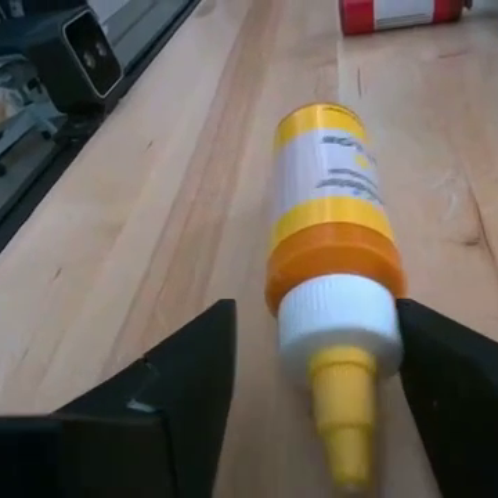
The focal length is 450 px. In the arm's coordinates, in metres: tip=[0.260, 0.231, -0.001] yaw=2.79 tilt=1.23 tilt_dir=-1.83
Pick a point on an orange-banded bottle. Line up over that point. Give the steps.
Orange-banded bottle: at (334, 285)
Spot straight below the gripper: (325, 323)
Offset right in the image: about 0.005 m
Offset up in the image: about -0.005 m (measured in the arm's xy plane; from this camera angle, the point appears above the landing spot)
Image right, in the arm's axes = (cos(yaw), sin(yaw)) = (cos(2.79), sin(2.79)) = (-0.939, 0.344)
Image up, in the arm's axes = (-sin(yaw), cos(yaw)) = (-0.344, -0.939)
Move = offset right * image right + offset up * image up = 0.005 * (-0.939, 0.344) + (-0.005) * (-0.344, -0.939) = (-0.003, 0.006) m
Goal = tip + move = (0.260, 0.231) + (-0.003, 0.006) = (0.257, 0.237) m
Distance to move = sqrt((-0.003)^2 + 0.006^2) = 0.007 m
Lined up before moving (within 0.02 m)? 0.007 < 0.02, so yes
